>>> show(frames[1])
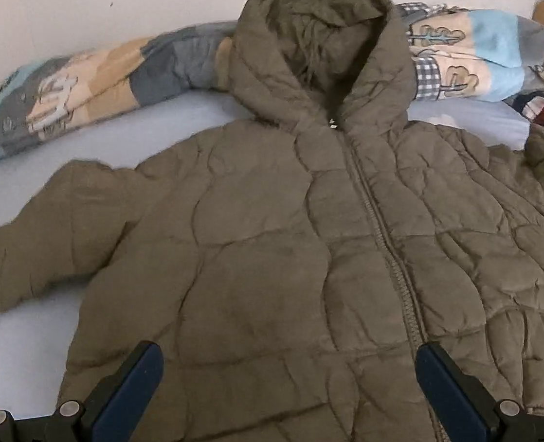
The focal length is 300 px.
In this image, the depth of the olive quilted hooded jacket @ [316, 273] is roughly 21 cm.
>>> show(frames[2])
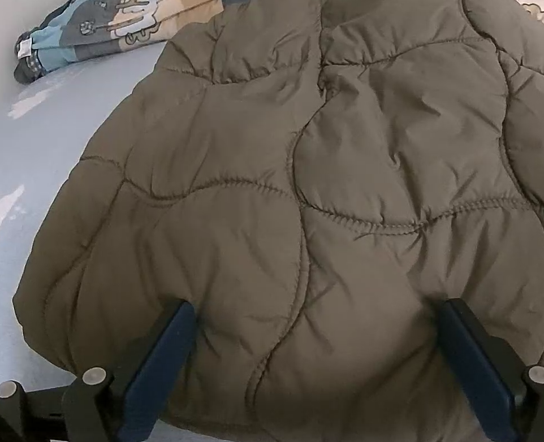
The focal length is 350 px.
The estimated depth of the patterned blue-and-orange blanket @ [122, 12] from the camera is 67 cm.
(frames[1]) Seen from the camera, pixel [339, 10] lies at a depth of 40 cm.
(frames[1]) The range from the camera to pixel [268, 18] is 39 cm.
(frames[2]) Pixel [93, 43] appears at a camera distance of 68 cm.
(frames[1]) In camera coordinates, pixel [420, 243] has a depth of 22 cm.
